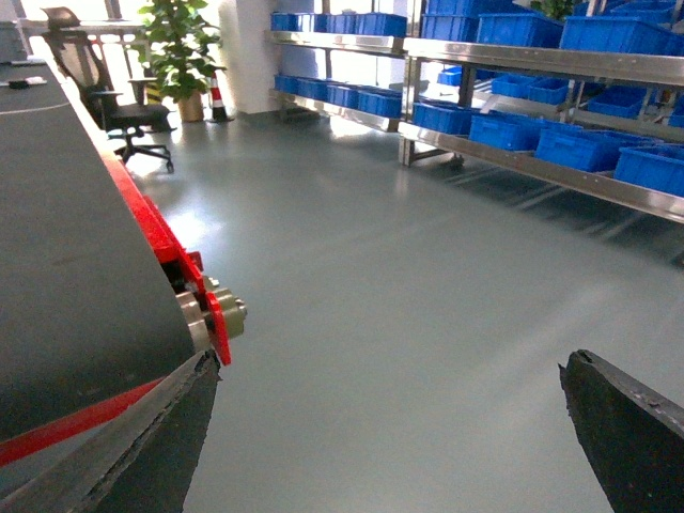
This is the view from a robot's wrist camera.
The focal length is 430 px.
Looking at this photo, what's the depth of the surface at [511, 32] in centimetres? -> 232.6 cm
How far into the scene is the surface at [604, 55], counting from the camera in centimetres? -> 196.4 cm
What is the depth value of the surface at [78, 214] in centimetres? -> 70.2 cm
Which is nearest the camera out of the surface at [597, 39] and the surface at [158, 479]? -> the surface at [158, 479]
Length of the straight line joining the surface at [46, 369] and the surface at [597, 39] in centimetres? -> 248.1 cm
What distance separates the surface at [46, 369] from the camera in centimetres? -> 41.9 cm
